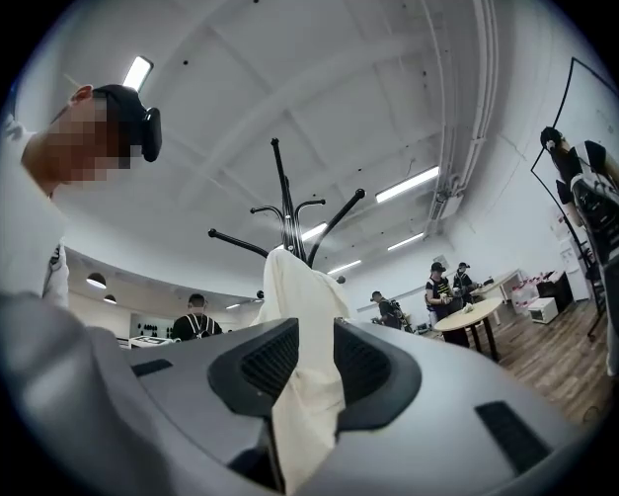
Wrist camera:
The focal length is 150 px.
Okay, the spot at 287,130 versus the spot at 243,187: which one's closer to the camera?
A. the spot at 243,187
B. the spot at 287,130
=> B. the spot at 287,130
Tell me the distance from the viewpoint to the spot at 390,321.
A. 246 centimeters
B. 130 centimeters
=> A. 246 centimeters
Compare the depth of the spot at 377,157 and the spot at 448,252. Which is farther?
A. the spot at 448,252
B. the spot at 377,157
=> A. the spot at 448,252
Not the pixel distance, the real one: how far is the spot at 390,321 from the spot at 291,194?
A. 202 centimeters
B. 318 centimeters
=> B. 318 centimeters
